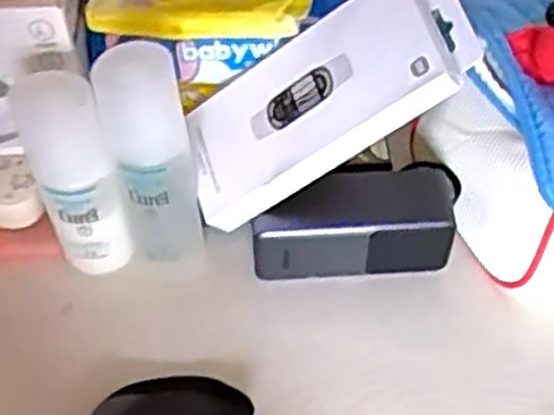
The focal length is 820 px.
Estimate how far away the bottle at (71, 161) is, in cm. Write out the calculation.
Edge pixels: (44, 71), (105, 274)
Real span: about 12.7 cm
Span in the image = sqrt((105 - 44)^2 + (274 - 71)^2) = 212 px
Distance = focal length * real span / span in the image = 820 * 12.7 / 212 = 49.1 cm
